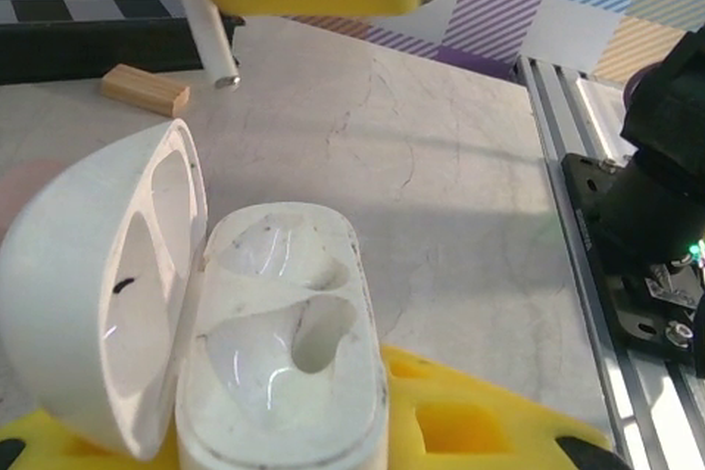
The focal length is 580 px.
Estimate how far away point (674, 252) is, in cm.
37.6
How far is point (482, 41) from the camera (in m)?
0.676
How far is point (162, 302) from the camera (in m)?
0.066
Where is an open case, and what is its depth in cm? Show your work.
Position in the image: (284, 395)
Edge pixels: (28, 204), (385, 440)
Apparent size = sqrt((385 - 28)**2 + (440 - 204)**2) = 428 px
Real size ~ 4.2 cm
Distance from the camera = focal length * real size / apparent size = 580 * 4.2 / 428 = 5.7 cm
